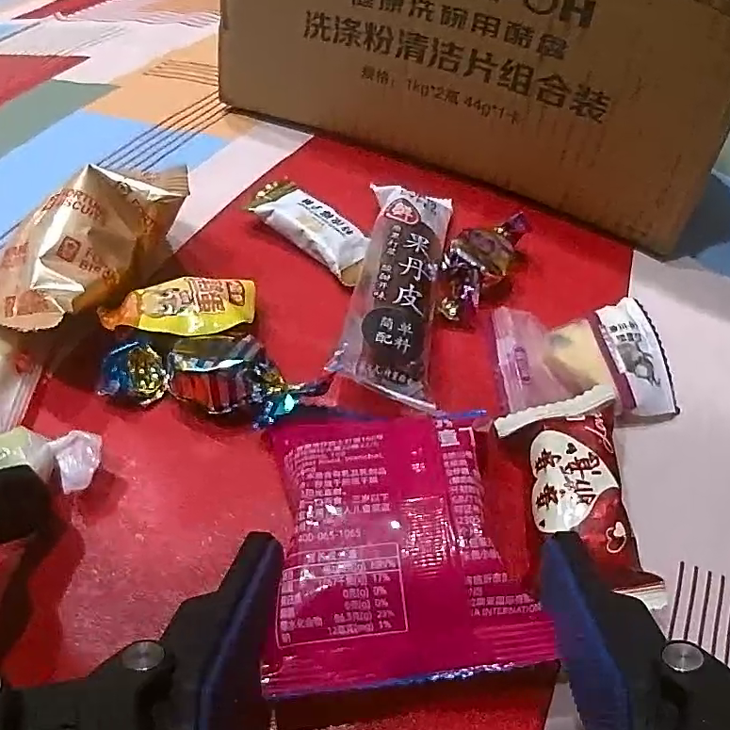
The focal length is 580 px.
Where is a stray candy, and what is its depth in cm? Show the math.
Position in the image: (478, 258)
Edges: (453, 239), (501, 281)
Span in pixels = √((501 − 453)² + (281 − 239)²) = 64 px
True span ≈ 2.1 cm
Depth = focal length × true span / span in pixels = 580 × 2.1 / 64 = 19.0 cm
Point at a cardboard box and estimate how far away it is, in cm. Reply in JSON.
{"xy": [552, 24], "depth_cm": 17.7}
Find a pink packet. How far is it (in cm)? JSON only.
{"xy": [395, 591], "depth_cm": 10.6}
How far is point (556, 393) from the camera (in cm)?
16.4
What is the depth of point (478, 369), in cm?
17.4
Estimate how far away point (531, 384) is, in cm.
16.5
